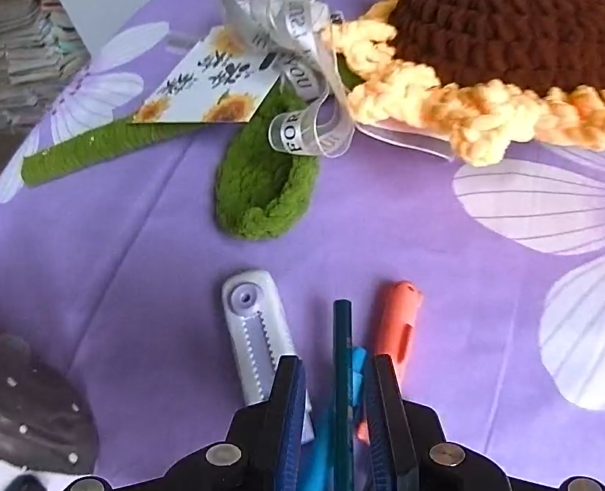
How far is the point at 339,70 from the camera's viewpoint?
0.214 meters

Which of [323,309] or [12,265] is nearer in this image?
[323,309]

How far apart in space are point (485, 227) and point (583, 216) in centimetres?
5.2

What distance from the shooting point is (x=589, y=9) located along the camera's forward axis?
0.511ft

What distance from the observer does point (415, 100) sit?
18.2cm

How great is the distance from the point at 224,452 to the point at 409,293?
11.7 centimetres

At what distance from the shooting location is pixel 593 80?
0.158 meters

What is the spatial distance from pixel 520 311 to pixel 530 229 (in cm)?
4.3

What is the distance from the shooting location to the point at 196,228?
233mm

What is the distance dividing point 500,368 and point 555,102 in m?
0.109

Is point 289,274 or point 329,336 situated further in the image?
point 289,274

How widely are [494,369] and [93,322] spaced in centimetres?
19.3

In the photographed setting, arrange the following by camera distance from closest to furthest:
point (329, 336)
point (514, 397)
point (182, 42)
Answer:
point (514, 397), point (329, 336), point (182, 42)

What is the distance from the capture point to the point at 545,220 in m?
0.193

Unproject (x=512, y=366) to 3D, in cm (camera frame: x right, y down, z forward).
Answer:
(8.3, 4.9, 16.3)

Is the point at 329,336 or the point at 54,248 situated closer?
the point at 329,336

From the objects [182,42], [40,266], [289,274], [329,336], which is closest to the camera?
[329,336]

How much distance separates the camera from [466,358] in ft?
0.556

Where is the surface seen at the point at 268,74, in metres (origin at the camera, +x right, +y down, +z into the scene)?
(-0.019, -0.093, 0.234)

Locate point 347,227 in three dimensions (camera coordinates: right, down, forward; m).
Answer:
(0.021, -0.008, 0.214)

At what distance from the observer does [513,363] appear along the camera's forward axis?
0.537 ft

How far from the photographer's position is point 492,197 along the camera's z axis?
20.5cm

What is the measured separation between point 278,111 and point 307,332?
107mm
